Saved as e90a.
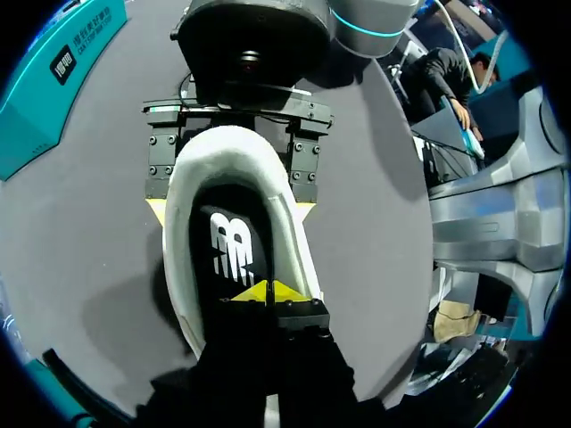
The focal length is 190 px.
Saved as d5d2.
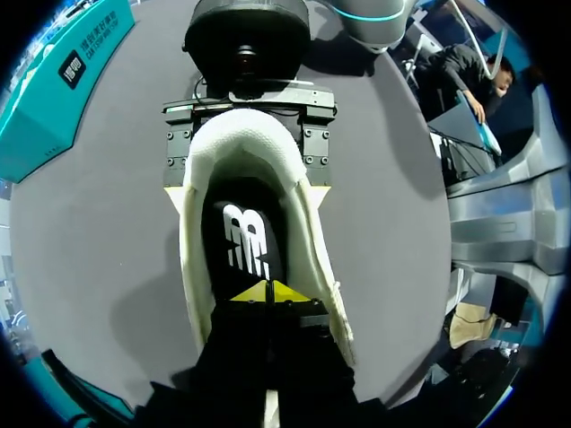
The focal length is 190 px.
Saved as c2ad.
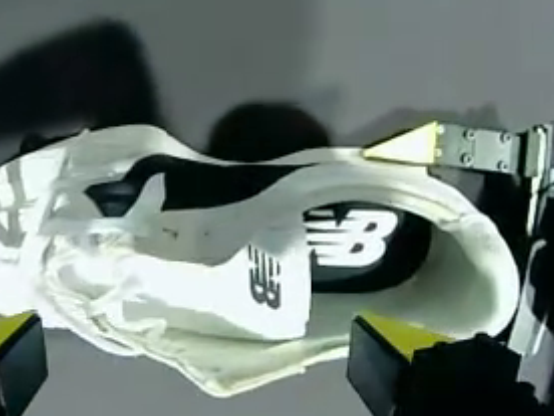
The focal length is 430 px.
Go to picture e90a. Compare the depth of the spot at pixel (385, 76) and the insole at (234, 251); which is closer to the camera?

The insole at (234, 251).

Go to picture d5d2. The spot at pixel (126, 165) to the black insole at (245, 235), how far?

Around 163 mm.

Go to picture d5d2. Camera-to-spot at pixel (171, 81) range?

Around 169 mm.

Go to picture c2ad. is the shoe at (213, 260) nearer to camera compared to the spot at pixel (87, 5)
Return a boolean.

True

